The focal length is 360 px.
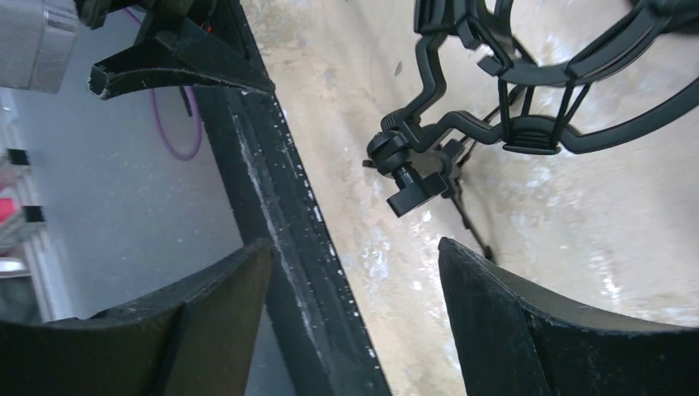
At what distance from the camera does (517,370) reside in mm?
84

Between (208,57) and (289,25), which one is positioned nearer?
(208,57)

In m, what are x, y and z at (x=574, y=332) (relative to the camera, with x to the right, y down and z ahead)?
(0.039, 0.023, 0.063)

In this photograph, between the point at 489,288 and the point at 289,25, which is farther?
the point at 289,25

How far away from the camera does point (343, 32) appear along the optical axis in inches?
15.07

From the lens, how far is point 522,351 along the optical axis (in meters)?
0.081

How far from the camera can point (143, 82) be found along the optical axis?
213mm

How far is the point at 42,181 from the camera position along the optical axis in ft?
2.028

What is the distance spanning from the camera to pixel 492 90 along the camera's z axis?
0.324 metres

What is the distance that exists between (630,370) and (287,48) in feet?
1.412

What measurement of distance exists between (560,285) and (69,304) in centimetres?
72.6

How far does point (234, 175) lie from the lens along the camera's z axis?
44.0 cm

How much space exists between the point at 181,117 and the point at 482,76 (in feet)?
1.239

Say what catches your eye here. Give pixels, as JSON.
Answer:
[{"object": "shock-mount ring", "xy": [537, 133]}]

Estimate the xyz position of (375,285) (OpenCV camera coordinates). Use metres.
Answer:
(0.020, 0.087, 0.377)

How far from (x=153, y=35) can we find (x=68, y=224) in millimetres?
528

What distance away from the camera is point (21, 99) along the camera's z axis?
63.3 cm

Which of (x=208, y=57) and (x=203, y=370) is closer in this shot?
(x=203, y=370)
